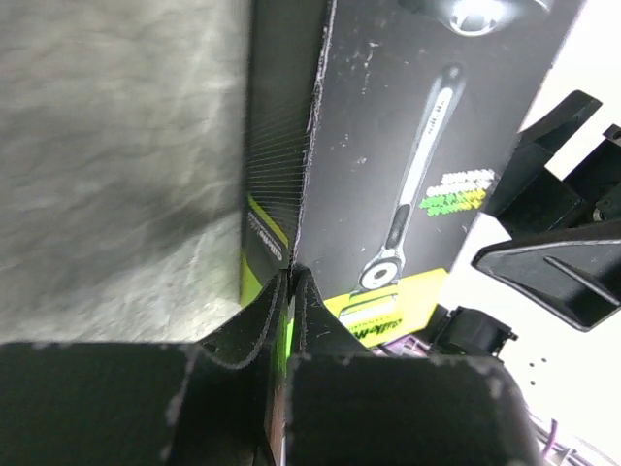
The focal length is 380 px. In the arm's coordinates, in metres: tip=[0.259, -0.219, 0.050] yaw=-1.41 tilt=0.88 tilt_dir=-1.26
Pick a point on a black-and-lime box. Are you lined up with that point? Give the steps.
Black-and-lime box: at (389, 106)
Where the gripper would land, going straight down: (264, 260)
Gap right in the image: about 0.035 m
Gap up in the image: about 0.062 m
Image right, in the arm's axes = (cos(yaw), sin(yaw)) = (cos(-1.41), sin(-1.41)) = (0.160, -0.987)
Image up, in the arm's axes = (-sin(yaw), cos(yaw)) = (0.987, 0.160)
Move = gap right * image right + gap up * image up = 0.035 * (0.160, -0.987) + 0.062 * (0.987, 0.160) = (0.067, -0.025) m
Goal = tip + move = (0.259, -0.219) + (0.067, -0.025) = (0.326, -0.244) m
Distance to move = sqrt(0.067^2 + (-0.025)^2) = 0.072 m
Lined up (within 0.02 m)? 0.072 >= 0.02, so no
